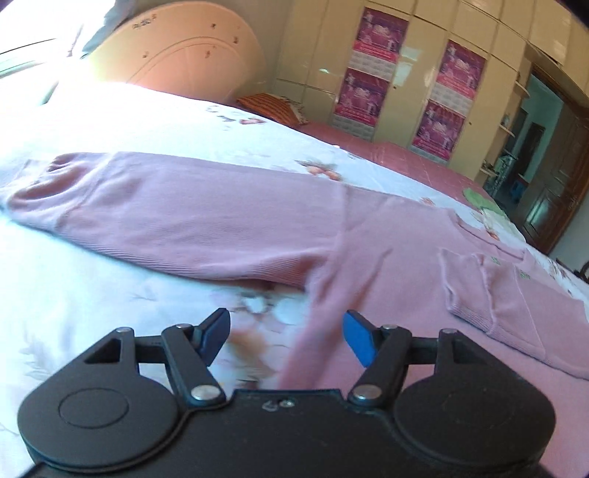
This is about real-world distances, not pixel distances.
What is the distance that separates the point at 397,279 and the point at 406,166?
54.92 inches

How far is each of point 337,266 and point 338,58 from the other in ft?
7.808

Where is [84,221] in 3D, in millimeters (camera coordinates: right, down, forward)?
(-175, -25, 187)

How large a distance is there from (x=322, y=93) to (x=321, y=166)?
2.164m

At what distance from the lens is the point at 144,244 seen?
189 mm

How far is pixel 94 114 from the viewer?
0.318m

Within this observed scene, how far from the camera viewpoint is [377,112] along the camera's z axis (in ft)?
6.861

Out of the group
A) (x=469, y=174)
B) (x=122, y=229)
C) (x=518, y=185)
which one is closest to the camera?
(x=122, y=229)

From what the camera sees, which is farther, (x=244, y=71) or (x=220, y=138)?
(x=244, y=71)

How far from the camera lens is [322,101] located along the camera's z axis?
85.08 inches

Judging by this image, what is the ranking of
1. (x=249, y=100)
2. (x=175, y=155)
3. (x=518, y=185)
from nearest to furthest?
(x=175, y=155) → (x=249, y=100) → (x=518, y=185)

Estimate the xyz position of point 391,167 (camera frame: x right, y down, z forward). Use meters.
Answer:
(0.531, -0.433, 1.320)

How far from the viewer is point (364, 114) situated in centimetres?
212.8

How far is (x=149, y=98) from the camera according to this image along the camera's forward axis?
1.368 feet

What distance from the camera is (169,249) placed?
0.629 ft

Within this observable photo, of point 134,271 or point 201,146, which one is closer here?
point 134,271

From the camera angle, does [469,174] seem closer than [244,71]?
No

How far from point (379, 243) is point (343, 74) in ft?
7.570

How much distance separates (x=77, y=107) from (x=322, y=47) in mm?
2235

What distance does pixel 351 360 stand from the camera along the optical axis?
0.523ft

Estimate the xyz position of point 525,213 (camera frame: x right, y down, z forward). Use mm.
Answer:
(2931, -463, 2460)

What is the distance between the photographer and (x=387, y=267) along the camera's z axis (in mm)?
235

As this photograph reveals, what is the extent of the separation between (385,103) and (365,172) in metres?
2.110
